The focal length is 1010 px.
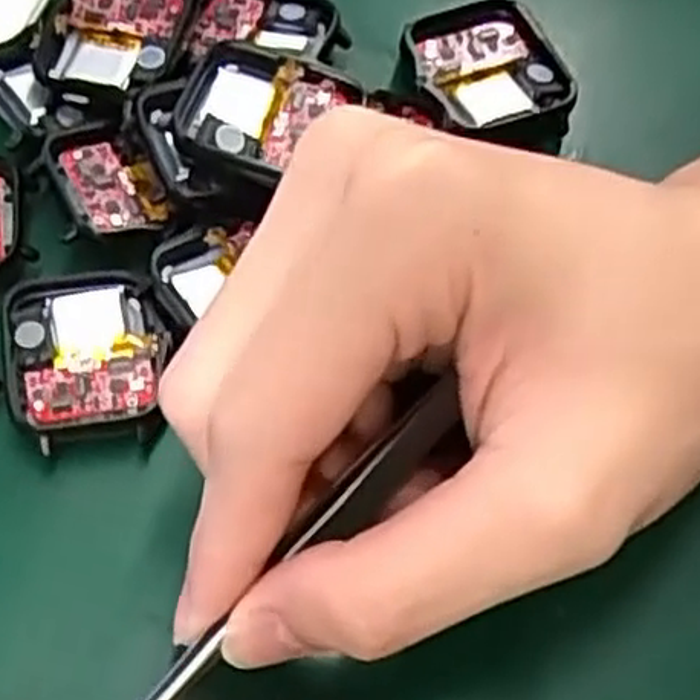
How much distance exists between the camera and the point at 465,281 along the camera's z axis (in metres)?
0.168

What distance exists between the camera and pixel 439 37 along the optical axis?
0.983ft

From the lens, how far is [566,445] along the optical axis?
0.174 meters

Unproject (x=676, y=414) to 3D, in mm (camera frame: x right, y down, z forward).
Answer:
(55, 12, 182)

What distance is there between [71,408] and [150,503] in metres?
0.030

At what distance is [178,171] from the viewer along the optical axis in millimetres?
258

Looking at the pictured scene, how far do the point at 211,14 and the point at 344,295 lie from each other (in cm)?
16.1

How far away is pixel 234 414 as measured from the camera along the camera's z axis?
17.4 cm

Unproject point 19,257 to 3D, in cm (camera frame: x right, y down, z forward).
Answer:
(-8.4, -2.3, 25.4)

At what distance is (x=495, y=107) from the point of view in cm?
28.7

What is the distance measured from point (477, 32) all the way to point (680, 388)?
152 millimetres

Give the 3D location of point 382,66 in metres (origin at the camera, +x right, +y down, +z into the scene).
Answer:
(0.008, -0.079, 0.307)

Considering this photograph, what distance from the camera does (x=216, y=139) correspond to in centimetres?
25.0

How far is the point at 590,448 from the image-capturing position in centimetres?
17.5

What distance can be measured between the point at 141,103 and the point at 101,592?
12.3 cm

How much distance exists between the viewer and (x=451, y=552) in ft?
0.564
